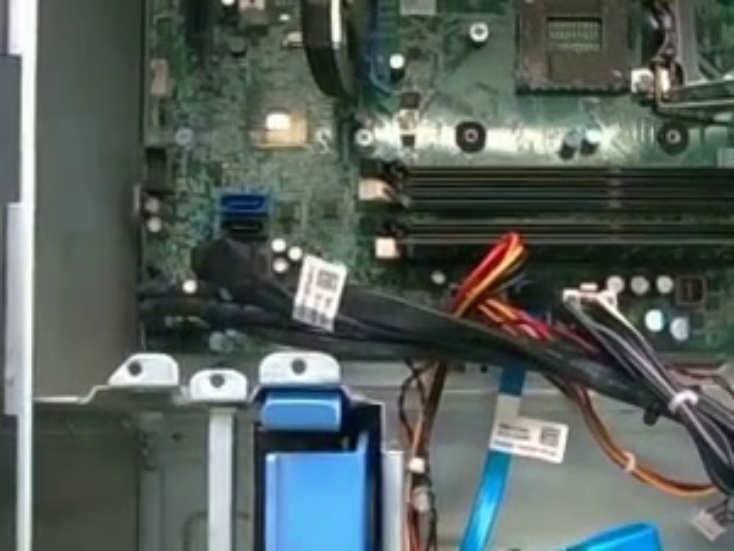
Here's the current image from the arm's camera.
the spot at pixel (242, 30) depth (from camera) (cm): 37
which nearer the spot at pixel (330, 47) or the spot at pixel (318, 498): spot at pixel (318, 498)
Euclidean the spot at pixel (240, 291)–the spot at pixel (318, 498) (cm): 11
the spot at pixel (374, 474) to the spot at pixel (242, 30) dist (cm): 21
